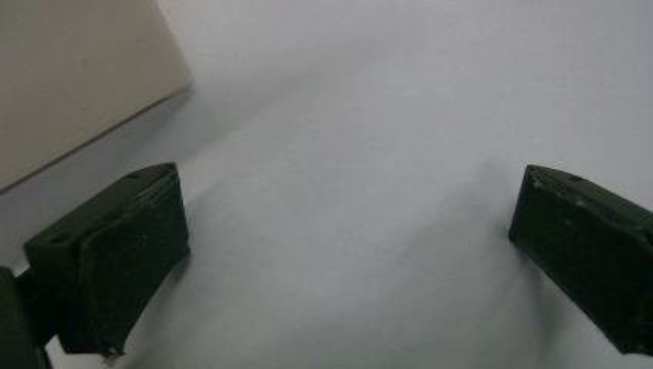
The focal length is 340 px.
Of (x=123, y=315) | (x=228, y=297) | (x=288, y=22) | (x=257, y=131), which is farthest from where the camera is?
(x=288, y=22)

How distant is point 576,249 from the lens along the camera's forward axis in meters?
0.068

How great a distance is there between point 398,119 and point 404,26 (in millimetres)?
44

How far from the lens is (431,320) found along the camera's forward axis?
88 mm

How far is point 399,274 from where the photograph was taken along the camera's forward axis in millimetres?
93

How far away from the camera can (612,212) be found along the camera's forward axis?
0.205 ft

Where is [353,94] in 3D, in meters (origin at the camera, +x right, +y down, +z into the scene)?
(0.009, -0.032, 0.117)

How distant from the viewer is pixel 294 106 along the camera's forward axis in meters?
0.114

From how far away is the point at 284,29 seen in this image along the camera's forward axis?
5.05 inches

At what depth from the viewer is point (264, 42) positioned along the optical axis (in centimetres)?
12.5

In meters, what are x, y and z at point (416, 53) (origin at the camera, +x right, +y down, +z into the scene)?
(0.034, -0.050, 0.126)

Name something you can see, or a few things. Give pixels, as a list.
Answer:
- box (76, 69)

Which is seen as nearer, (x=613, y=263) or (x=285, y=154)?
(x=613, y=263)

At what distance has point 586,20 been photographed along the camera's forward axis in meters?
0.138

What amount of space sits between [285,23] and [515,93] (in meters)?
0.090

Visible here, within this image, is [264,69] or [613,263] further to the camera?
[264,69]

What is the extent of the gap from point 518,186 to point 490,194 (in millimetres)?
10
